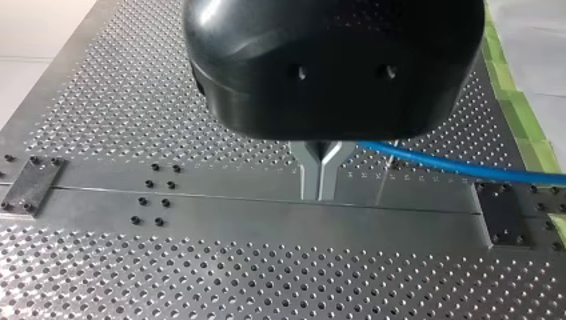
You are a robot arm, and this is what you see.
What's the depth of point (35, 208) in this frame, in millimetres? 524 millimetres
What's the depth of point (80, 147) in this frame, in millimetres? 601 millimetres
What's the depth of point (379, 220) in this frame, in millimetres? 527 millimetres
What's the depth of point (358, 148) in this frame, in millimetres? 610 millimetres
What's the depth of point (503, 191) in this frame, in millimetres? 555 millimetres
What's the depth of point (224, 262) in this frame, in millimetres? 484 millimetres
